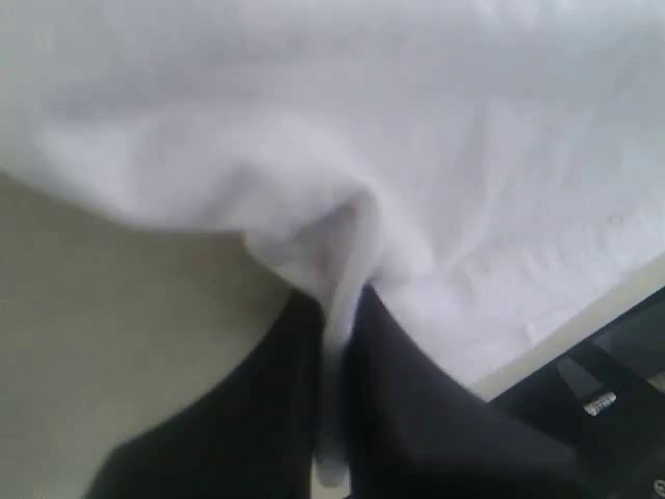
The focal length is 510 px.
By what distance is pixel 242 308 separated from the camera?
0.114 meters

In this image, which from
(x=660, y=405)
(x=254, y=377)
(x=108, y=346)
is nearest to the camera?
(x=254, y=377)

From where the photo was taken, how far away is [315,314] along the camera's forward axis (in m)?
0.102

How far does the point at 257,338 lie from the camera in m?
0.120

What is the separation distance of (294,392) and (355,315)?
0.095 feet

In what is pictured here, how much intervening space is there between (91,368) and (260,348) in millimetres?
39

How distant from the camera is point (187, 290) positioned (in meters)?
0.105

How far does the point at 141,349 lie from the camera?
0.106 m

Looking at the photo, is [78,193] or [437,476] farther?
[78,193]

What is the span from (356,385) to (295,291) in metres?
0.042

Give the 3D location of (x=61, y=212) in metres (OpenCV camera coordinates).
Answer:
(-0.045, -0.002, 0.086)

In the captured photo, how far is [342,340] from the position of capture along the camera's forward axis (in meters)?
0.093

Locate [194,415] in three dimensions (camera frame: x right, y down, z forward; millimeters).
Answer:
(-18, 24, 67)

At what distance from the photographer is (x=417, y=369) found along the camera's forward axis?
0.081 meters

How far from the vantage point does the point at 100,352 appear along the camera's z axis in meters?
0.101

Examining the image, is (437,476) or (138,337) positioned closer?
(437,476)

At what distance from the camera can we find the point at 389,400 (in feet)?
0.230

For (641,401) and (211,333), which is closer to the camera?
(211,333)

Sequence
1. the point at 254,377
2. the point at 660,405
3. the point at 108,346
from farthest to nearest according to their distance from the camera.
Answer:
the point at 660,405 → the point at 108,346 → the point at 254,377

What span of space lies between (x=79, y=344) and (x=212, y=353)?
2.8 centimetres

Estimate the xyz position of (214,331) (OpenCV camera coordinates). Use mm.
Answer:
(-26, 23, 113)
